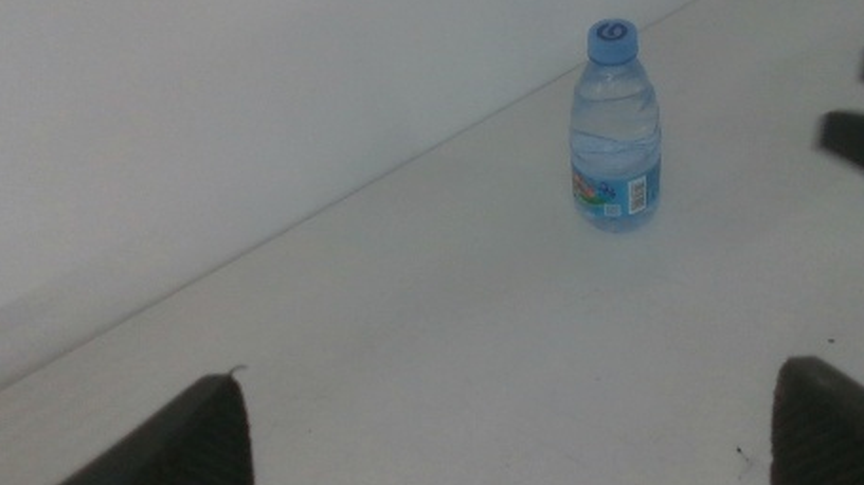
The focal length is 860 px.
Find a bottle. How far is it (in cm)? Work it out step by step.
Location: (616, 110)
Edge pixels: (571, 125), (658, 125)
Size in the image = 658 - 571 = 87 px
Actual size: about 5.9 cm
Depth = focal length * actual size / size in the image = 860 * 5.9 / 87 = 58.3 cm
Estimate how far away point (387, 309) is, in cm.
62.6
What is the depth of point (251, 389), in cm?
59.6
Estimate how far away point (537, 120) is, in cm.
74.7
